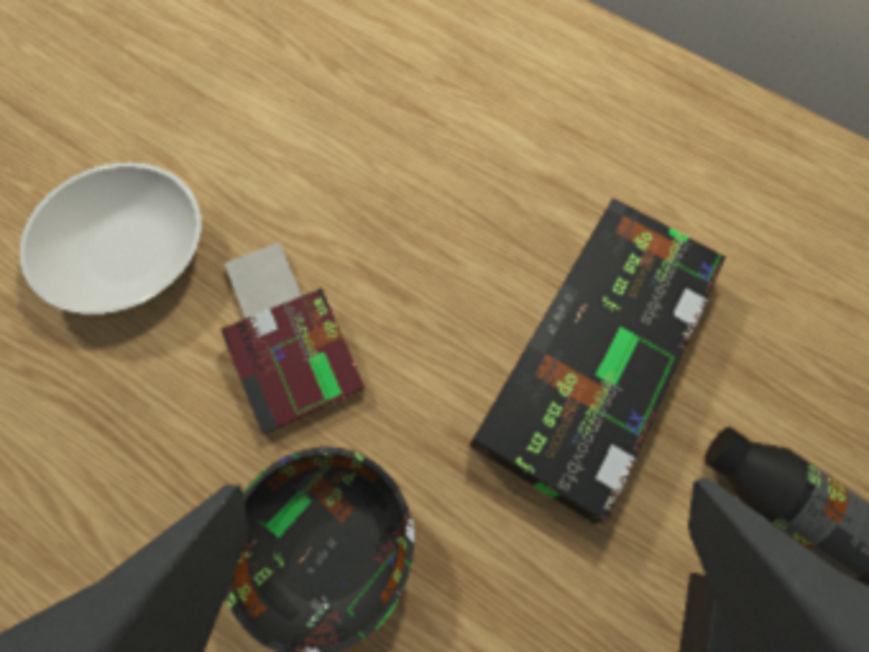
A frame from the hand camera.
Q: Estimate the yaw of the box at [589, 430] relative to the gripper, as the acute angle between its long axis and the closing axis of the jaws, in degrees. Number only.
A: 58
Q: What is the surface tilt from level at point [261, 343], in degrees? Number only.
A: 11
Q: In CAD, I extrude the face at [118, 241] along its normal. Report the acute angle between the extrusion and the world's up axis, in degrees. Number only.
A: 0
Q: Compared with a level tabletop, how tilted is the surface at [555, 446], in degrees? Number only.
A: 0
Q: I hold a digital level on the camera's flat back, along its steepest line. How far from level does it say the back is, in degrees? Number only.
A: 19
